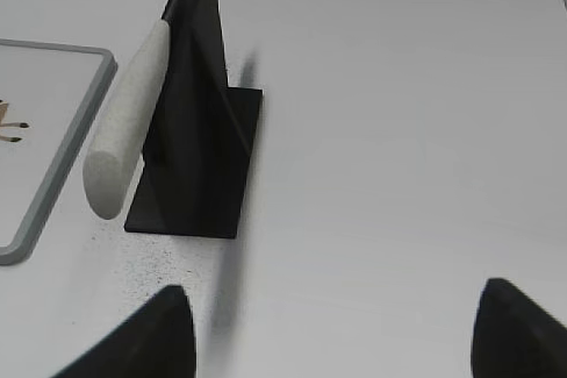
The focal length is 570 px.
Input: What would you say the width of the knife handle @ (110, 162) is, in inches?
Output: 0.9 inches.
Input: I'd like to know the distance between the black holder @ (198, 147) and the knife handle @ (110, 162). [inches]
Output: 5.8 inches.
